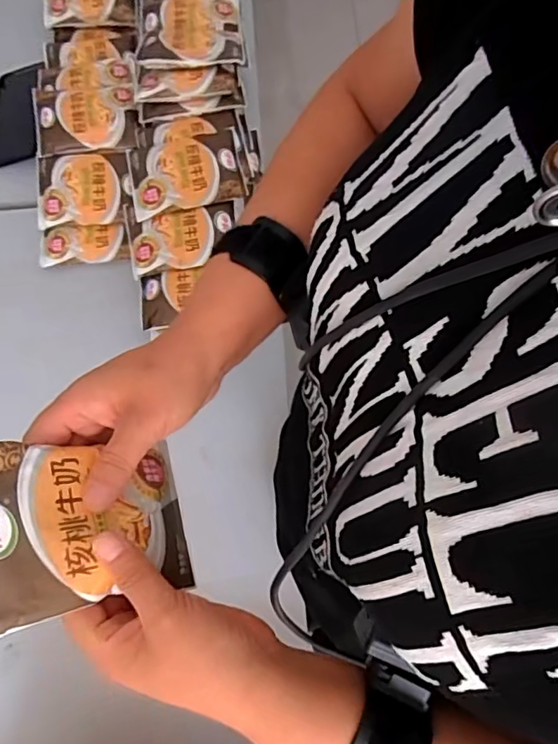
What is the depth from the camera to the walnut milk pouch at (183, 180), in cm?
65.7
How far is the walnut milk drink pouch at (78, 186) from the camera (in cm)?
69.1
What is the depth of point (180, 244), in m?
0.636
